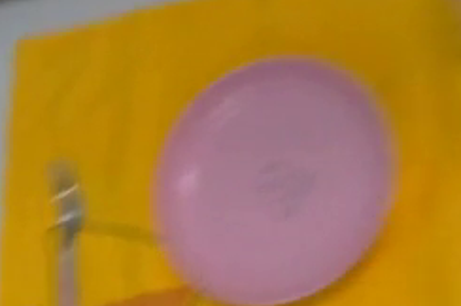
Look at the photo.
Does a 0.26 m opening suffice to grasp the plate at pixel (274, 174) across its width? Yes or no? Yes.
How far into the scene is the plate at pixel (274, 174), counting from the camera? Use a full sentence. Looking through the camera, the plate at pixel (274, 174) is about 603 mm away.
